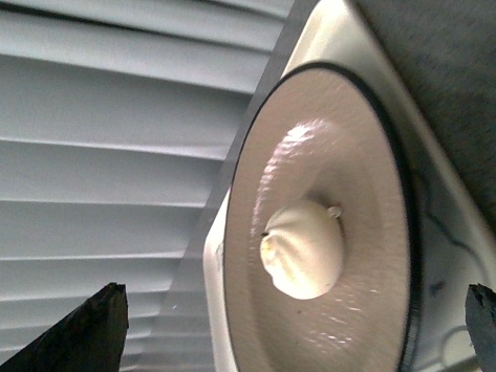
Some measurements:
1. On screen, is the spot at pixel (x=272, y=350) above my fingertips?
No
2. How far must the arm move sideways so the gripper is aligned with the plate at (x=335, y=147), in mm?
Right 38 mm
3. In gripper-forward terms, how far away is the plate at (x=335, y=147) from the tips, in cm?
14.1 cm
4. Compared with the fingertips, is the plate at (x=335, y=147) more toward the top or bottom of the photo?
Top
